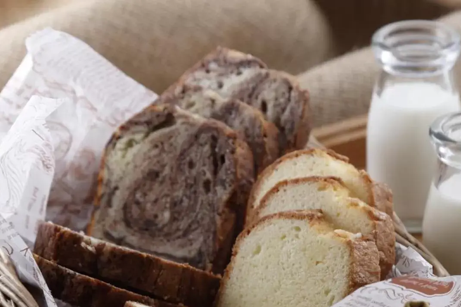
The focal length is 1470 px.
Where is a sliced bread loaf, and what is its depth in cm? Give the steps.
Pixel: (126, 267)
Edges: (36, 238), (214, 295)
Apparent size = √((214 − 36)² + (295 − 238)²) = 187 px
Actual size ≈ 10.1 cm
Distance = focal length × actual size / apparent size = 1470 × 10.1 / 187 = 79.4 cm
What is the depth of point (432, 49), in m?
0.90
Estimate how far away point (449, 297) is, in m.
0.70
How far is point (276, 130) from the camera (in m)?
0.91
